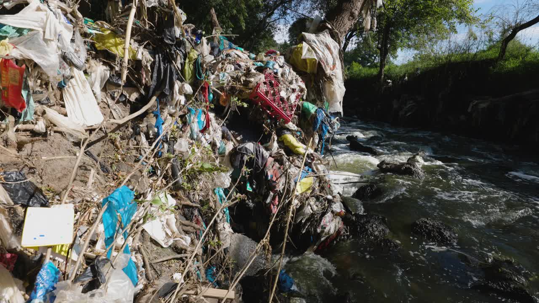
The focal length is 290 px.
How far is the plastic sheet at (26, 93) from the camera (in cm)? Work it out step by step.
Edges: (27, 71), (23, 122)
Real size: about 39.8 cm
Size in the image = sqrt((27 - 23)^2 + (122 - 71)^2) = 51 px
Distance from the camera = focal length * real size / size in the image = 290 * 39.8 / 51 = 226.3 cm
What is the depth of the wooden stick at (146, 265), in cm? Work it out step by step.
Edges: (141, 244), (150, 282)
Real size: about 30.6 cm
Size in the image = sqrt((150 - 141)^2 + (282 - 244)^2) = 39 px
Distance from the camera = focal length * real size / size in the image = 290 * 30.6 / 39 = 227.5 cm
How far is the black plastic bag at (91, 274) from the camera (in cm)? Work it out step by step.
Edges: (109, 261), (82, 289)
Real size: about 22.1 cm
Size in the image = sqrt((109 - 82)^2 + (289 - 261)^2) = 39 px
Distance from the camera = focal length * real size / size in the image = 290 * 22.1 / 39 = 164.3 cm
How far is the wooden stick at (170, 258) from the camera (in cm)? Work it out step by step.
Edges: (151, 262), (189, 254)
Real size: about 35.0 cm
Size in the image = sqrt((189 - 151)^2 + (262 - 254)^2) = 39 px
Distance from the camera = focal length * real size / size in the image = 290 * 35.0 / 39 = 260.3 cm
